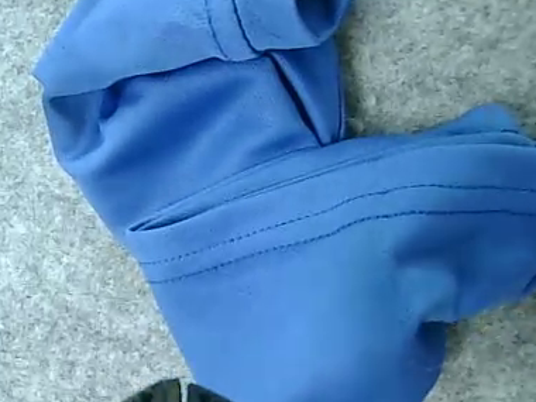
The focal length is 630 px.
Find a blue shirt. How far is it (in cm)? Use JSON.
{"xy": [330, 275], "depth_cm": 18.0}
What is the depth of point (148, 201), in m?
0.215
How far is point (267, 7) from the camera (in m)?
0.167
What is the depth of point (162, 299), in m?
0.206
